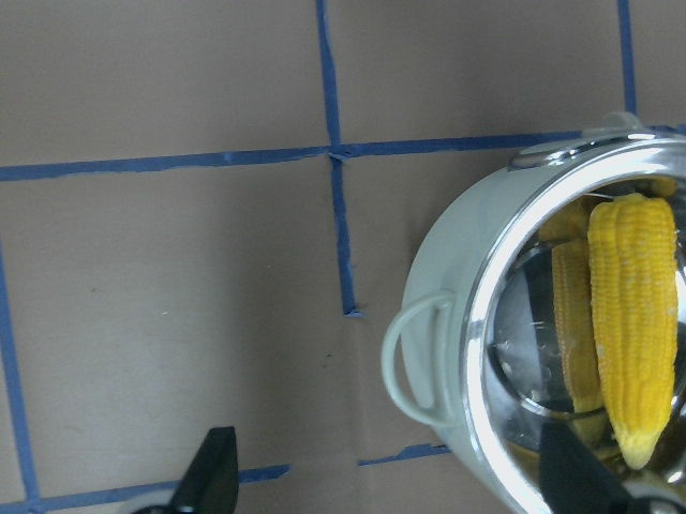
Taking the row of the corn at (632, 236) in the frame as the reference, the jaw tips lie below it.
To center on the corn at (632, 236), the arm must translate right.
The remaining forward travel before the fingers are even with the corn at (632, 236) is 16.2 cm.
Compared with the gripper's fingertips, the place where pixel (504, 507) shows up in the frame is lower.
